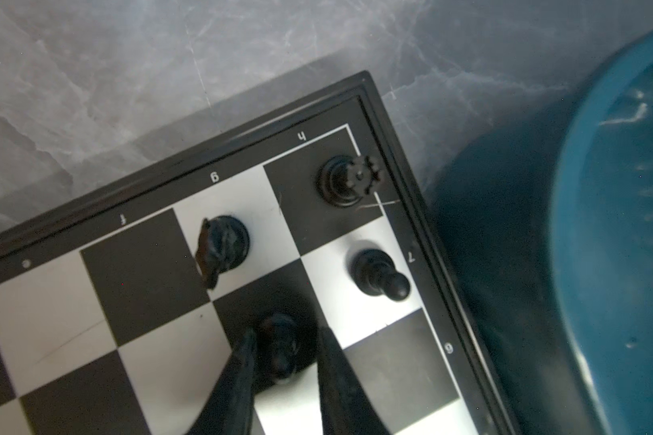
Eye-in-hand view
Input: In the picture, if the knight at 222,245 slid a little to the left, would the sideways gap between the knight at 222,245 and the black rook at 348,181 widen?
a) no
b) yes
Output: b
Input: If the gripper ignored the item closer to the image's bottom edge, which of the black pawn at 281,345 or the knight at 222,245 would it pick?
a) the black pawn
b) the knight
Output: b
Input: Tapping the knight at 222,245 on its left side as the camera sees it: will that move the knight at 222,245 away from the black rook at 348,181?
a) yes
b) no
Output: b
